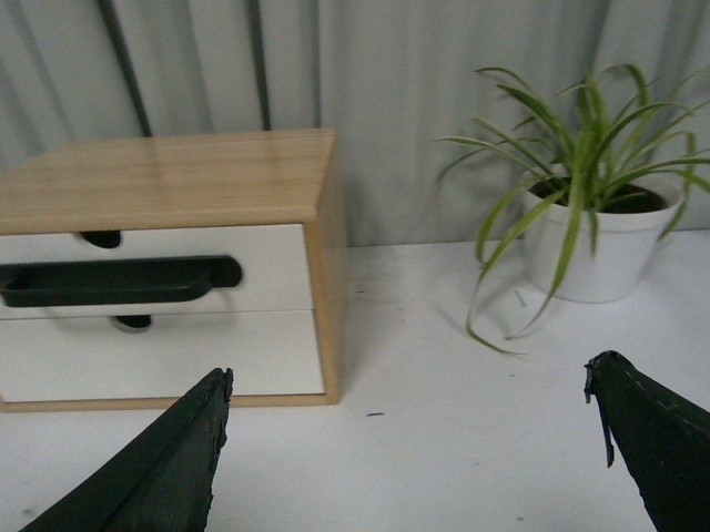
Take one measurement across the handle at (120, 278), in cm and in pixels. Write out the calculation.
Physical size ≈ 3.6 cm
Edge pixels: (120, 260), (122, 304)
Apparent size = sqrt((122 - 120)^2 + (304 - 260)^2) = 44 px
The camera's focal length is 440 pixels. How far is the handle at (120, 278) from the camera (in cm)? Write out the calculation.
Distance = focal length * physical size / apparent size = 440 * 3.6 / 44 = 36.0 cm
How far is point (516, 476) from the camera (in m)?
0.367
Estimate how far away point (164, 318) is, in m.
0.383
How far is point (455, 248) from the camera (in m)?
0.705
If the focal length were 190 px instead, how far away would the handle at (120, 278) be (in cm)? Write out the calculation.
Distance = focal length * physical size / apparent size = 190 * 3.6 / 44 = 15.5 cm
